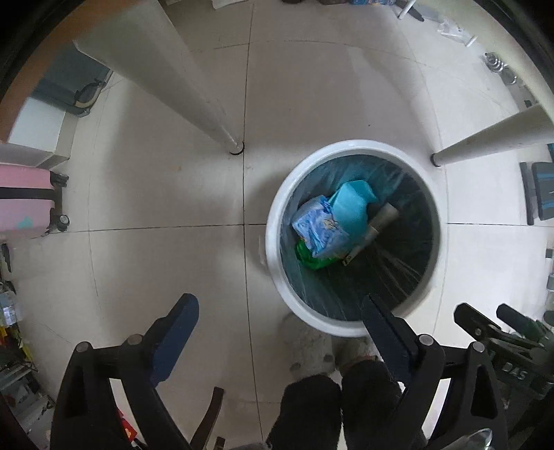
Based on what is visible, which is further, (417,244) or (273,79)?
(273,79)

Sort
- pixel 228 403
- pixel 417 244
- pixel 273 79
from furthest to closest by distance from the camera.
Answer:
pixel 228 403 → pixel 273 79 → pixel 417 244

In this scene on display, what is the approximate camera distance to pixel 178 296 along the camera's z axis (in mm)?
547

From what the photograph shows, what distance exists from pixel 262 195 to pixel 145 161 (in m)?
0.379

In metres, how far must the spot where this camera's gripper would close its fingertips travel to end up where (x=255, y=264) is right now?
0.414

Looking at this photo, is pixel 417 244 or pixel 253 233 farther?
pixel 253 233

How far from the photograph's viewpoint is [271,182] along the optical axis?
52.2 cm

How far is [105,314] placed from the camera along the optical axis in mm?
557

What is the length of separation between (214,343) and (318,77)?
0.847 meters

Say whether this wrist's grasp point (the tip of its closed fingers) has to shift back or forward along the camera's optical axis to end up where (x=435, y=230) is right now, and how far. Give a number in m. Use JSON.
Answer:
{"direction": "forward", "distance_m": 0.109}

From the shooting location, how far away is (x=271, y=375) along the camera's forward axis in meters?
0.564

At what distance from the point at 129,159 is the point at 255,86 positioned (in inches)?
17.63

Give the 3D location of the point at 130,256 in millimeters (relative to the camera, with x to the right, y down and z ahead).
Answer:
(-459, 64, 541)

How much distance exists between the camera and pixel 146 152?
52.1cm

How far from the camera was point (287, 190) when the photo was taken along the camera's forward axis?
28.3cm

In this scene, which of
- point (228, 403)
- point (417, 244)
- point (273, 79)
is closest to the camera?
point (417, 244)

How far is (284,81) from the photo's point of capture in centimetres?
49.5

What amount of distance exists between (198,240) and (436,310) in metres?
0.775

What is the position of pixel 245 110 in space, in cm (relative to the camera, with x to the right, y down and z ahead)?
(-9.2, -34.1, 50.7)

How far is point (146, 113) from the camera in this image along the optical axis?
0.512m

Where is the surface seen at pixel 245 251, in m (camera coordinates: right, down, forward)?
(-0.085, 0.041, 0.536)

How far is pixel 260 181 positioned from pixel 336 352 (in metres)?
0.479

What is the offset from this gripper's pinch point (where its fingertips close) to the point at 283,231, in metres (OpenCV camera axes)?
(0.006, -0.041, 0.172)

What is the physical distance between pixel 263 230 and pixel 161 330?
1.509 feet

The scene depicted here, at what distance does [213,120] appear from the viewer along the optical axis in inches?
11.91

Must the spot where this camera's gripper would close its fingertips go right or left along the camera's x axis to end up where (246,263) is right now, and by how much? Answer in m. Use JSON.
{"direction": "left", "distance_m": 0.083}
